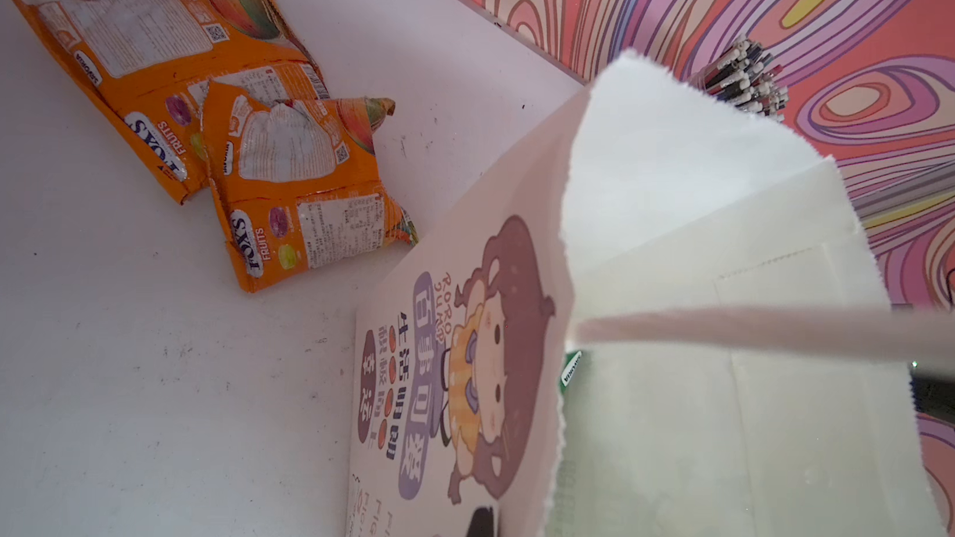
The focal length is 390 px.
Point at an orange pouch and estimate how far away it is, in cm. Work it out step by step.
Pixel: (309, 211)
Edge pixels: (212, 190), (376, 163)
Size in the image = sqrt((376 - 212)**2 + (190 - 163)**2) = 166 px
Real size ~ 10.7 cm
Depth = focal length * real size / size in the image = 390 * 10.7 / 166 = 25.1 cm
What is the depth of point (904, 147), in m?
0.638
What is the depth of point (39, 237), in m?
0.229
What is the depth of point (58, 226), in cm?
23.4
